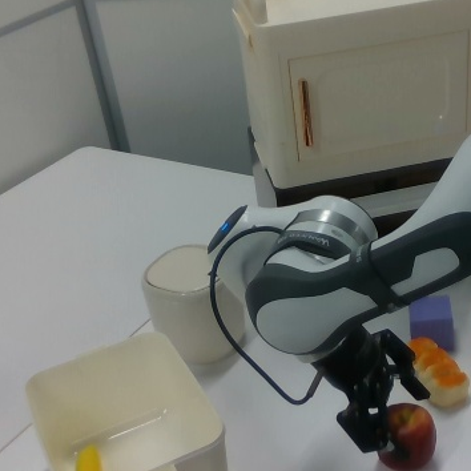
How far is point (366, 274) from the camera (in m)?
0.70
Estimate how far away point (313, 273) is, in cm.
73.0
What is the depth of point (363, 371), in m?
0.91
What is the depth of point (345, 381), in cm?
91.3
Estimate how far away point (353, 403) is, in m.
0.92
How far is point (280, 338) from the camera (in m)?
0.75
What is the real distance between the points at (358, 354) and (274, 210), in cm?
19.3
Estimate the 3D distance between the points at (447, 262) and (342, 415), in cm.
30.6
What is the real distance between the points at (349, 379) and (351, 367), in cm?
1.6
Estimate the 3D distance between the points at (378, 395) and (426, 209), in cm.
32.0
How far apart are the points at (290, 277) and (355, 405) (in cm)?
24.8
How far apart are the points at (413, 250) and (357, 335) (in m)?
0.25
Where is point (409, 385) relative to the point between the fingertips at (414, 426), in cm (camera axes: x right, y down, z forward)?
-0.4, -4.6, 2.2
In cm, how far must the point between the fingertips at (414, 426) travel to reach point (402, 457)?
5.4
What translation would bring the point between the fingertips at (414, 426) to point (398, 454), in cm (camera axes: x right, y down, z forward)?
-2.4, 2.2, -4.6
